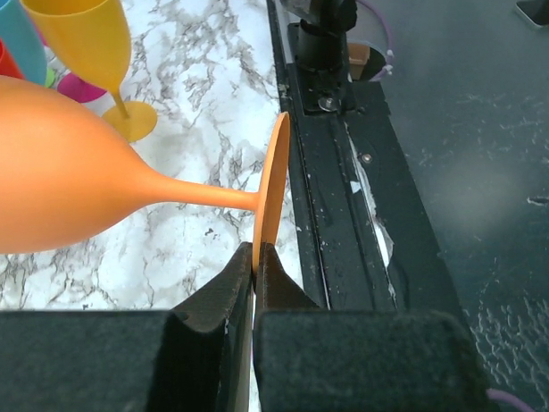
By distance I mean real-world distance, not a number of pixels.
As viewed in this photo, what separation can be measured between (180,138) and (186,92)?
0.279 feet

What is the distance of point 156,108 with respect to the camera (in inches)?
18.57

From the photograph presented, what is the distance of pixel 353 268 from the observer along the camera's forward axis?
13.99 inches

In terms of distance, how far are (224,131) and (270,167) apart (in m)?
0.327

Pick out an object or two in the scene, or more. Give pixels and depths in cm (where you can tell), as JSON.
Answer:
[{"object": "orange wine glass", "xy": [58, 186]}, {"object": "black rail", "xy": [343, 213], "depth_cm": 39.0}]

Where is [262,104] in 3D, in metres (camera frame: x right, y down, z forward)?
(-0.017, -0.138, 0.476)

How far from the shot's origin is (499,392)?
0.291 metres

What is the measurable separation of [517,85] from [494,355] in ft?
1.277

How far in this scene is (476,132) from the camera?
1.478ft

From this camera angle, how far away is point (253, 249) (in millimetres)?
131

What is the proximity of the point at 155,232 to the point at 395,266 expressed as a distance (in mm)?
252

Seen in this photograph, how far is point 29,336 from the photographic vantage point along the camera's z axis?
0.105 feet

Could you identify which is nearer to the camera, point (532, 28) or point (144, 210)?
point (144, 210)

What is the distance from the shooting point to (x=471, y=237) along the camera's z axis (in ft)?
1.223

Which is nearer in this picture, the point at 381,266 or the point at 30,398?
the point at 30,398

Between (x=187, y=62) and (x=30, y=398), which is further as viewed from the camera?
(x=187, y=62)

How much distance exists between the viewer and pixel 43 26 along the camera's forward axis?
12.20 inches

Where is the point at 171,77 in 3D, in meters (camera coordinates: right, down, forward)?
(-0.149, -0.186, 0.506)
